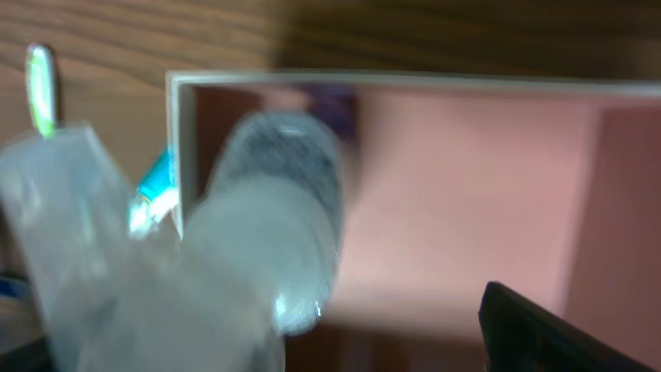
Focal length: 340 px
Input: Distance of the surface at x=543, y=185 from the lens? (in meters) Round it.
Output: 0.19 m
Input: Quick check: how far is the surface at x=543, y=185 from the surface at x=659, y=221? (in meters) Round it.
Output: 0.06 m
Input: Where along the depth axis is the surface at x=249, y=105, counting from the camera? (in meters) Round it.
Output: 0.20 m
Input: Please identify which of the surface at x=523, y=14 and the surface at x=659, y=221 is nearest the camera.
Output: The surface at x=659, y=221
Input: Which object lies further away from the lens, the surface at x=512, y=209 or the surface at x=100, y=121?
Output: The surface at x=100, y=121
